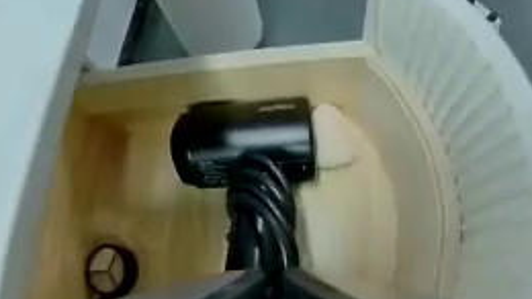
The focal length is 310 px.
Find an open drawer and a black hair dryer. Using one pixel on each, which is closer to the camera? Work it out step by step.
Open drawer: pixel (117, 195), depth ≈ 29.2 cm
Black hair dryer: pixel (246, 142), depth ≈ 23.6 cm
Depths: 23.6 < 29.2
Answer: black hair dryer
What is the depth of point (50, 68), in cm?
7.5
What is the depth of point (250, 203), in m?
0.206
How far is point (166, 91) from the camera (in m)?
0.262
